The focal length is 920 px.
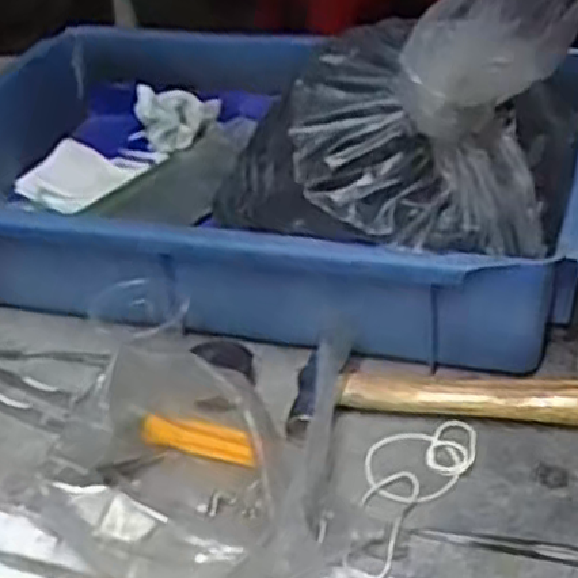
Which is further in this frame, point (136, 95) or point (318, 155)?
point (136, 95)

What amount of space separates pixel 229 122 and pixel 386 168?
0.32 meters

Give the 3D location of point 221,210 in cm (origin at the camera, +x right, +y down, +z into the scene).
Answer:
(-4.2, -4.8, 57.6)

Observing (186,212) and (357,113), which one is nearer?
(357,113)

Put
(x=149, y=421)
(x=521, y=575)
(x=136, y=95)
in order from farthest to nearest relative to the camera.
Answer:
1. (x=136, y=95)
2. (x=149, y=421)
3. (x=521, y=575)

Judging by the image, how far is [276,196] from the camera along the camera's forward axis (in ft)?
1.62

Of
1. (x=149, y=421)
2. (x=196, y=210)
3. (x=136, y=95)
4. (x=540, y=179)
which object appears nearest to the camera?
(x=149, y=421)

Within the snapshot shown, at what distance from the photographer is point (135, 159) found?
2.505ft

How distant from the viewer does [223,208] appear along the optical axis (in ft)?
1.89

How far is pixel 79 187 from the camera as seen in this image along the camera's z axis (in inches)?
27.48

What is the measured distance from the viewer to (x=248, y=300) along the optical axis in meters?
0.51

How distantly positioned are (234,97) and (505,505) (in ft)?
1.46

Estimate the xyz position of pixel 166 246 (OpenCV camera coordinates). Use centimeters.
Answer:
(-6.6, -2.3, 49.6)

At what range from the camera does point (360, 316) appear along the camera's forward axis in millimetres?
493

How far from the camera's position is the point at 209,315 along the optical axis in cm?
53.2

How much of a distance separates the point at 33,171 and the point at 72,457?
0.37m

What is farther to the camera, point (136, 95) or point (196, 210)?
point (136, 95)

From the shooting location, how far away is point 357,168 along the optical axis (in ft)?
1.53

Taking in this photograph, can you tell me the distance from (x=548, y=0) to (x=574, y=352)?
0.695ft

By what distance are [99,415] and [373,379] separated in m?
0.14

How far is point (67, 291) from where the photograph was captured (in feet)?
1.81

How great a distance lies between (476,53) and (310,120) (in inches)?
3.96

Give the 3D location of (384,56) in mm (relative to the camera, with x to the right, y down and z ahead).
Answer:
(51, -124, 503)
